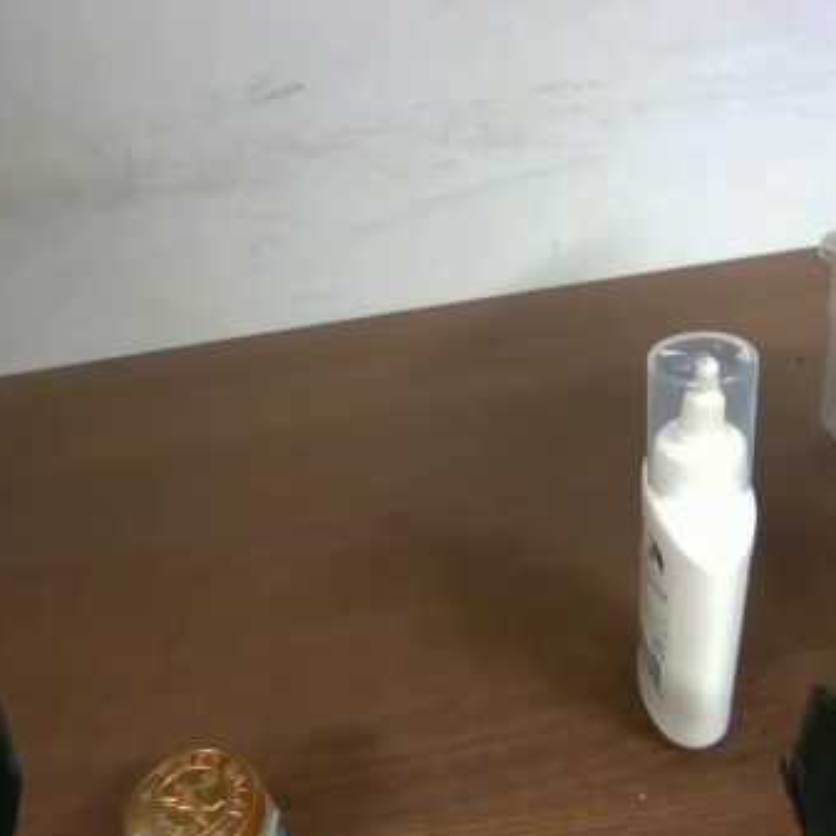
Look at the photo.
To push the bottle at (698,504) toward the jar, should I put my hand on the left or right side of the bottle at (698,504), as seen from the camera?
right
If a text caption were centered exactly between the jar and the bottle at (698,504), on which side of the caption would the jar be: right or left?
left
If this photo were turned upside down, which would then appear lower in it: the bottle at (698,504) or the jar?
the bottle
